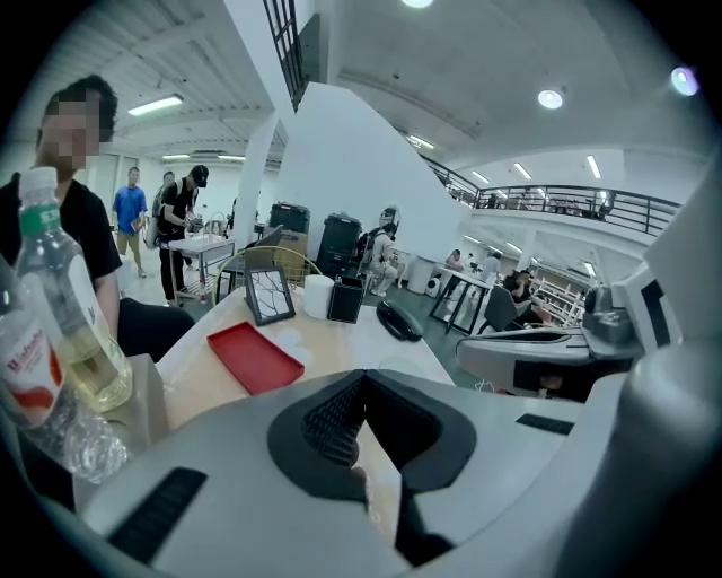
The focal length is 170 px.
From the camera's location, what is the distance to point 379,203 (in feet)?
9.918

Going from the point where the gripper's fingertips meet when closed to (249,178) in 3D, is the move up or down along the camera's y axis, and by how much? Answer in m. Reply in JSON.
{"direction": "up", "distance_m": 1.476}

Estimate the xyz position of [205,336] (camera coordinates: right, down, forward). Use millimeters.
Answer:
(-341, 107, 287)

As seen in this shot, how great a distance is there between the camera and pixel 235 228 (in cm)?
191.7

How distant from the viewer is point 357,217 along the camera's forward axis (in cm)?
298.7

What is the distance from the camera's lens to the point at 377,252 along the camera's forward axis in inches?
88.78

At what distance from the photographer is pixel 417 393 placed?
7.4 cm

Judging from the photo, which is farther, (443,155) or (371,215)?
(443,155)

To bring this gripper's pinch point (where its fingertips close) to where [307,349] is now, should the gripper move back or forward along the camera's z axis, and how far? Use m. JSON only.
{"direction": "forward", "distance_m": 0.249}

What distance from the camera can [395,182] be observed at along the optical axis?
9.718 ft

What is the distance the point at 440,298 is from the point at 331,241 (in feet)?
6.024

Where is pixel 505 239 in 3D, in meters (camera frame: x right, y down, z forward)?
(4.413, -1.479, 4.221)

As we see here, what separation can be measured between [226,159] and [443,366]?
18.730 feet

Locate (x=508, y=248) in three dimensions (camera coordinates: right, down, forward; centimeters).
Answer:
(452.9, -121.3, 427.1)

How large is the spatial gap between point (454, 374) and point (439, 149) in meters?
5.408

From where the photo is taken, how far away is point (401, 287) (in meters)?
3.472

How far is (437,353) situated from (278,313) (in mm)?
1615

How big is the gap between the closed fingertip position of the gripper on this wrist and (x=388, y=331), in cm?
42.0

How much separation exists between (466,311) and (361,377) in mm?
2941

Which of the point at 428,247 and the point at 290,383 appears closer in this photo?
the point at 290,383

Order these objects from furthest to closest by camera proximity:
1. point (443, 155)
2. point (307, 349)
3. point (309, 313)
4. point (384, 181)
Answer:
point (443, 155) → point (384, 181) → point (309, 313) → point (307, 349)

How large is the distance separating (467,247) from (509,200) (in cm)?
201.7

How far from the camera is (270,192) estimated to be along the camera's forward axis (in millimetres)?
3244

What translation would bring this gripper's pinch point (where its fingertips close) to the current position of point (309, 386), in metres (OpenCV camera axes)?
(-0.036, 0.000, -0.028)

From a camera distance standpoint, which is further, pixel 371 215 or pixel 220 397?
pixel 371 215

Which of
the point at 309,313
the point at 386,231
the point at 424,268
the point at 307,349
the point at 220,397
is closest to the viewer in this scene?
the point at 220,397

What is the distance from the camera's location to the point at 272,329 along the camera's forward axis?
1.272 feet
